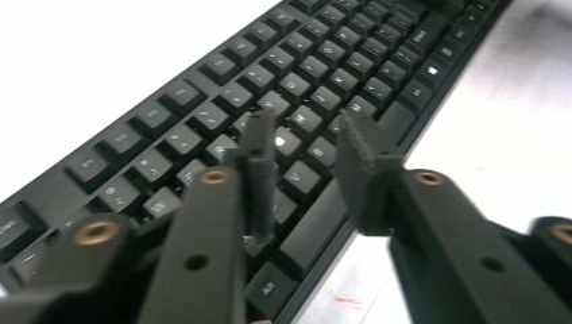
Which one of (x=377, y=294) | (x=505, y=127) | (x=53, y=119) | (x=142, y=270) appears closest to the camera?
(x=142, y=270)

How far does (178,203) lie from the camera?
0.426 ft

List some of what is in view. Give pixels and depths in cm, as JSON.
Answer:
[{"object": "letter keys", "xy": [317, 74], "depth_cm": 17.2}]

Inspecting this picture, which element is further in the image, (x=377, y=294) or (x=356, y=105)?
(x=356, y=105)

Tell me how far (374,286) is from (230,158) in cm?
10.3

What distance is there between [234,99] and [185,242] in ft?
0.369

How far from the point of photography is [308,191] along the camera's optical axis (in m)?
0.140

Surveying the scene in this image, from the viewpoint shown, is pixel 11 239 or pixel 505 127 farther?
pixel 505 127

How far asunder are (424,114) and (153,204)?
157 mm

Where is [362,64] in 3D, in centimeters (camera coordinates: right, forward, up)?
(4.7, 18.0, 6.0)

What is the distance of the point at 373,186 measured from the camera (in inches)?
3.27

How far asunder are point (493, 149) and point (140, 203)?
0.680ft

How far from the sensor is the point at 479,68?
0.720 ft

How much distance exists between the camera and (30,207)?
0.126 meters

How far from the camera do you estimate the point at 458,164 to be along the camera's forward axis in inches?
7.05

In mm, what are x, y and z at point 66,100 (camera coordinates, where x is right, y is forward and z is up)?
(-129, 171, 36)

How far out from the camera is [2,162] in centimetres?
15.0

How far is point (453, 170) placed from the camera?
17.7 cm
